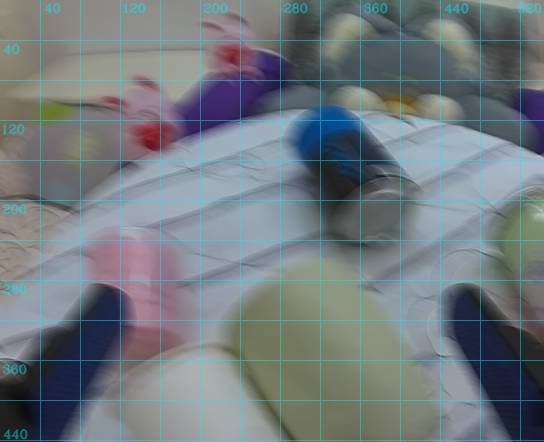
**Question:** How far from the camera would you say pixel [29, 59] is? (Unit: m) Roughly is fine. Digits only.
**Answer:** 1.55

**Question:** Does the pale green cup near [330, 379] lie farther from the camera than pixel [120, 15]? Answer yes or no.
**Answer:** no

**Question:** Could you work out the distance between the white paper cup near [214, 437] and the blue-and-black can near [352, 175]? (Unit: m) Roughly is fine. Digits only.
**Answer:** 0.19

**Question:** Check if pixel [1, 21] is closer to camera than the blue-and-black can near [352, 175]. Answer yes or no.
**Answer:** no

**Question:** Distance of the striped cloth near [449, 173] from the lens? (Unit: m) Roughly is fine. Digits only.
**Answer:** 0.33

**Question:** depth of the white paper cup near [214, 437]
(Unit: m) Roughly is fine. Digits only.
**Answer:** 0.14

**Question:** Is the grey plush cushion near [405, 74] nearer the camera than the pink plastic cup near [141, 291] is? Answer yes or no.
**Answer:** no

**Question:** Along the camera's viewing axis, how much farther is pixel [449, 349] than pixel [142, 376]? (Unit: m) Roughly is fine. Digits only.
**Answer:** 0.07

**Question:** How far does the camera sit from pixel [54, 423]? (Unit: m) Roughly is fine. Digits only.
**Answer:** 0.07

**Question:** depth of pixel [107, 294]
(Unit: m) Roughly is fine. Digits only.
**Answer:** 0.10

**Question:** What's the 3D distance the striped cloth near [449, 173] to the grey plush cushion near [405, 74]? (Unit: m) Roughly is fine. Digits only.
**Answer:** 0.52

